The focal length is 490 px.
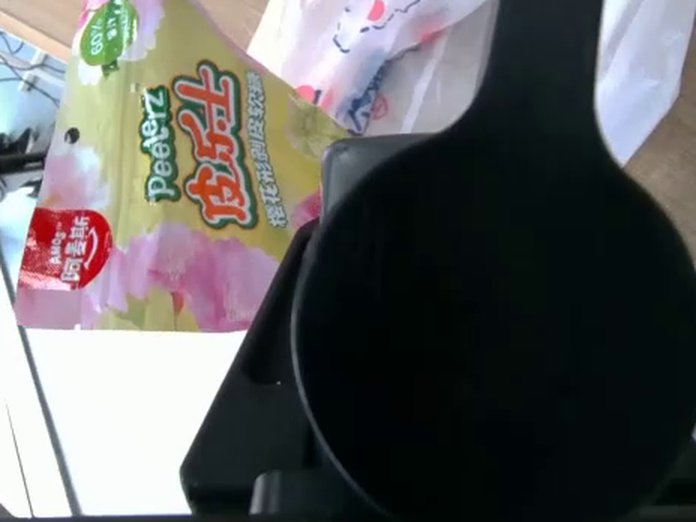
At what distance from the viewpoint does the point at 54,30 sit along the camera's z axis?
1.930 ft

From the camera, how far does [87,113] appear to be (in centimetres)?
24.0

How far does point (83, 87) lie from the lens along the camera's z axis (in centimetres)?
24.5

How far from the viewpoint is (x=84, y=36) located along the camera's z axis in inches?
9.70
